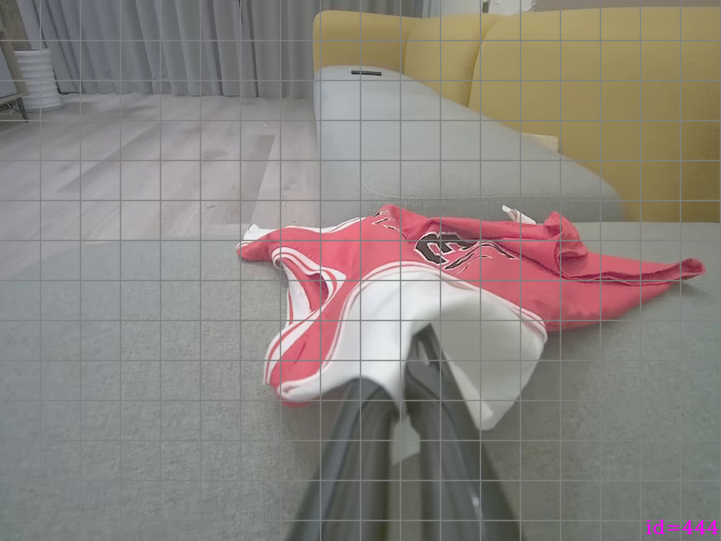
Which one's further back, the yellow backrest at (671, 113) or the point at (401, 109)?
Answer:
The point at (401, 109).
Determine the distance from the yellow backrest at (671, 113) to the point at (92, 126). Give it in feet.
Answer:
Just about 9.2 ft.
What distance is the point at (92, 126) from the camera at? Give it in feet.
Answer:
7.6 ft or so.
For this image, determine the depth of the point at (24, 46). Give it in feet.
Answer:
The camera is 8.2 ft from the point at (24, 46).
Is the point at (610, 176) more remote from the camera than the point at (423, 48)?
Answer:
No
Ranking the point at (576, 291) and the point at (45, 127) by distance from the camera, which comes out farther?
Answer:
The point at (45, 127) is further.
